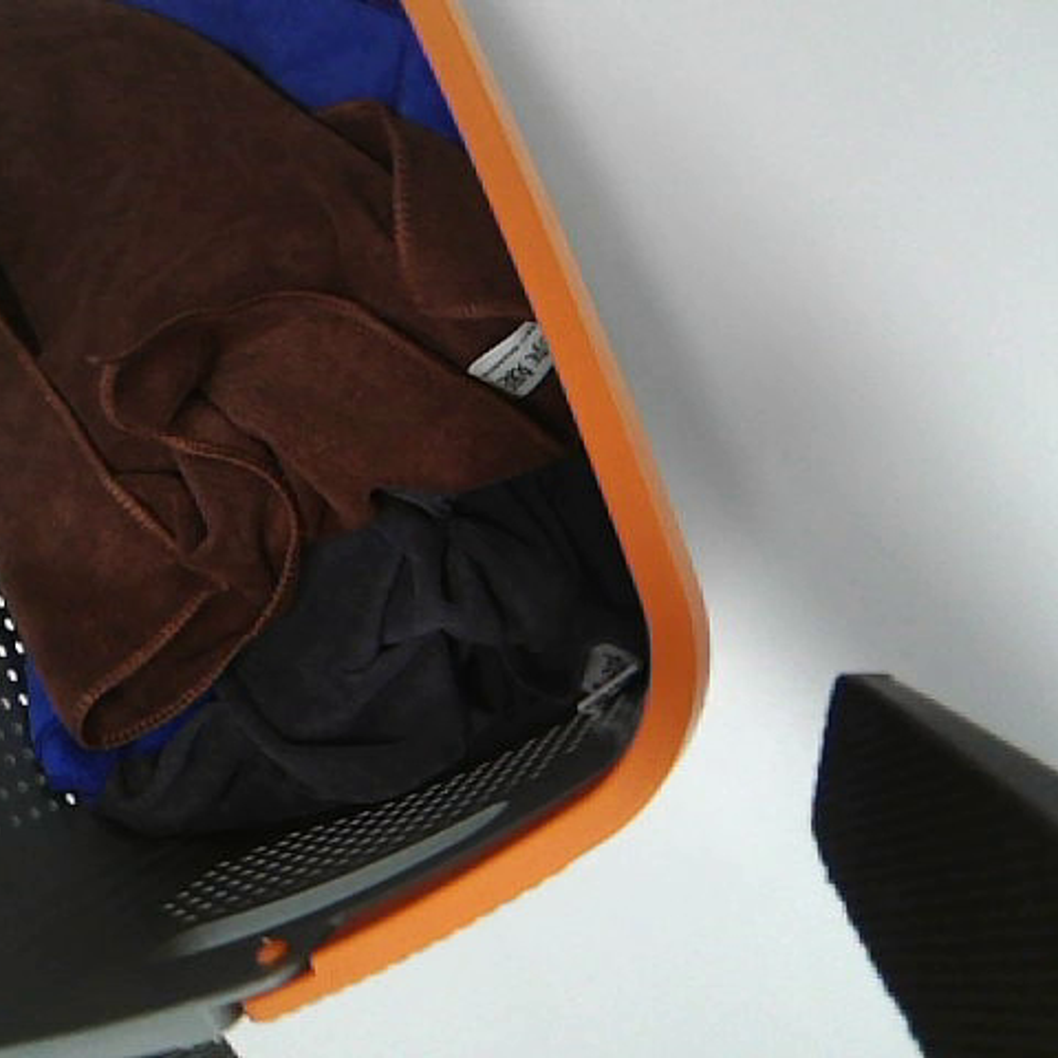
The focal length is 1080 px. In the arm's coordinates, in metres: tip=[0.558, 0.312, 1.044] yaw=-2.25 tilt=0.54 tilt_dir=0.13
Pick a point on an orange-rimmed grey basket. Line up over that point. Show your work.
Orange-rimmed grey basket: pixel (571, 329)
Going straight down, the gripper lands at: (694, 570)
Gap right in the image ≈ -0.005 m
Gap up in the image ≈ 0.065 m
Image right, in the arm's axes = (cos(yaw), sin(yaw)) = (cos(-2.25), sin(-2.25)) = (-0.628, -0.778)
Image up, in the arm's axes = (-sin(yaw), cos(yaw)) = (0.778, -0.628)
Move = gap right · image right + gap up · image up = -0.005 · (-0.628, -0.778) + 0.065 · (0.778, -0.628) = (0.054, -0.037) m
New position = tip + move = (0.558, 0.312) + (0.054, -0.037) = (0.612, 0.275) m
Length of the move = √(0.054² + (-0.037)²) = 0.065 m
Lined up already (within 0.02 m)? 0.065 ≥ 0.02, so no
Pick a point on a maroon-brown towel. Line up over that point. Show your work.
Maroon-brown towel: pixel (190, 373)
Going straight down, the gripper lands at: (694, 570)
Gap right in the image ≈ -0.158 m
Gap up in the image ≈ 0.068 m
Image right, in the arm's axes = (cos(yaw), sin(yaw)) = (cos(-2.25), sin(-2.25)) = (-0.628, -0.778)
Image up, in the arm's axes = (-sin(yaw), cos(yaw)) = (0.778, -0.628)
Move = gap right · image right + gap up · image up = -0.158 · (-0.628, -0.778) + 0.068 · (0.778, -0.628) = (0.152, 0.080) m
New position = tip + move = (0.558, 0.312) + (0.152, 0.080) = (0.710, 0.392) m
Length of the move = √(0.152² + 0.080²) = 0.172 m
Lined up already (within 0.02 m)? 0.172 ≥ 0.02, so no
